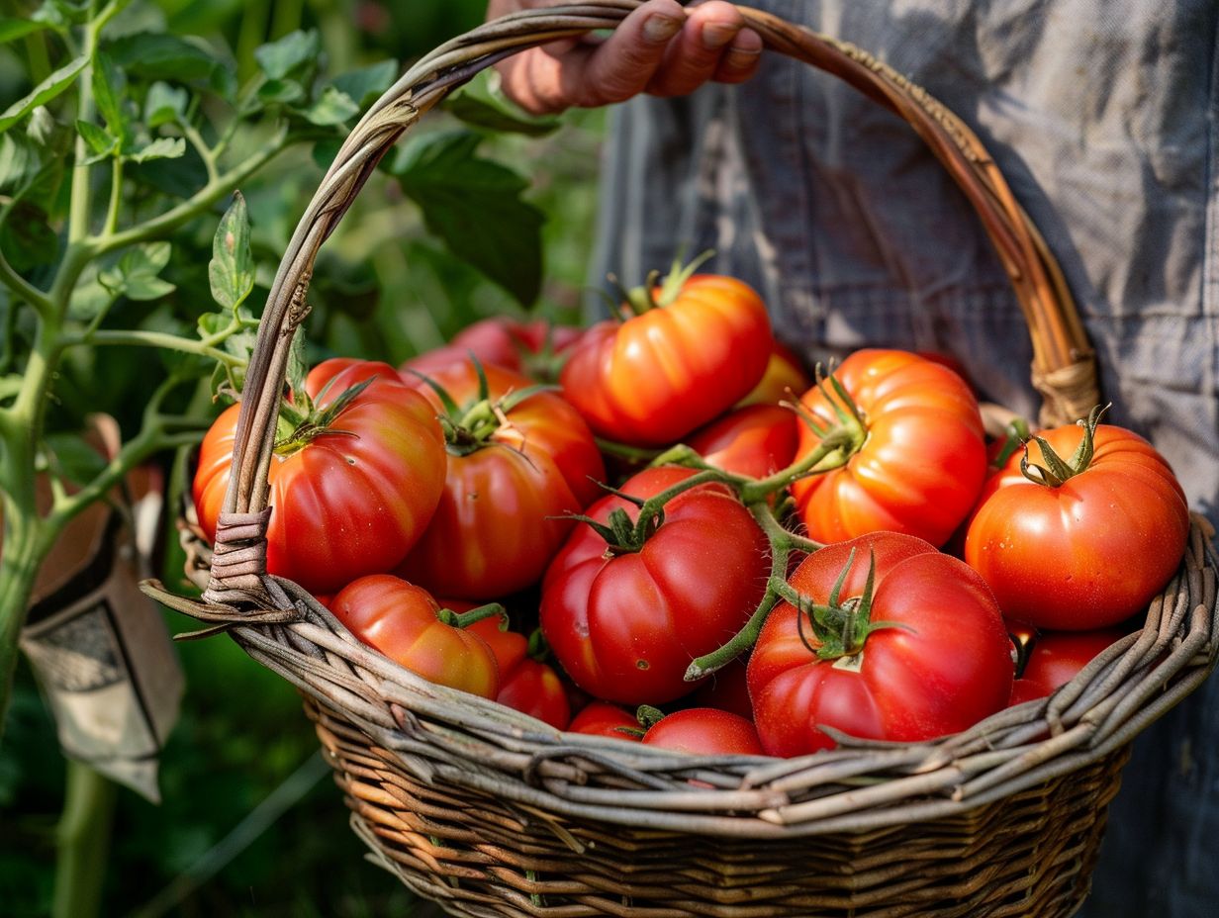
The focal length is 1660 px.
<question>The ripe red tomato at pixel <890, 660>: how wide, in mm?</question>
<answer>Maybe 86 mm.</answer>
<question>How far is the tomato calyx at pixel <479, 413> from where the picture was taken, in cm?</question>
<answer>Estimated at 69.0 cm.</answer>
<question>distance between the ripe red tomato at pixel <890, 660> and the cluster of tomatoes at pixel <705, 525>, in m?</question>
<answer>About 0.106 m.</answer>
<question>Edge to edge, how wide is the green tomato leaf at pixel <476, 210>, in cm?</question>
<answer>Something like 4.8 cm.</answer>
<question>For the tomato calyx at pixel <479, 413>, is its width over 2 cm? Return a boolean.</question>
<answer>True</answer>
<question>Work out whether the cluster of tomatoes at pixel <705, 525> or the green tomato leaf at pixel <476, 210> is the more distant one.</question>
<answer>That's the green tomato leaf.</answer>
